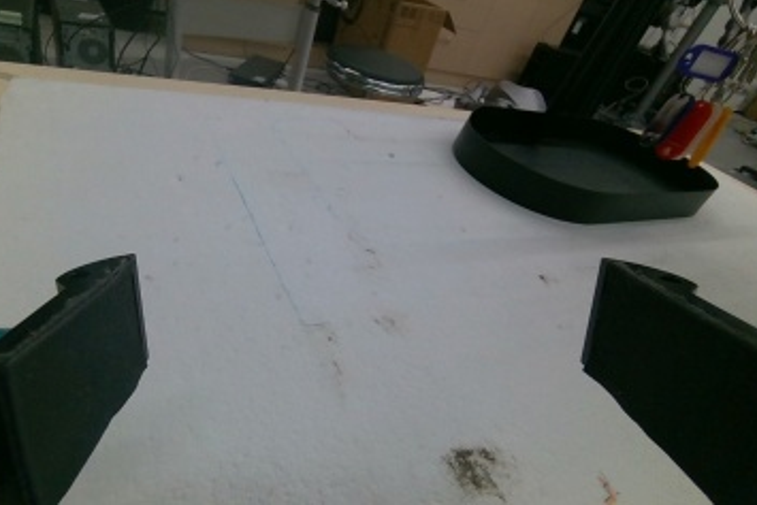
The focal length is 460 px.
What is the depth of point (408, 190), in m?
0.350
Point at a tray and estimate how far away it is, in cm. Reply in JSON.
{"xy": [570, 167], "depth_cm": 47.7}
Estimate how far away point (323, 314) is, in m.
0.217
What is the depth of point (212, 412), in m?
0.162
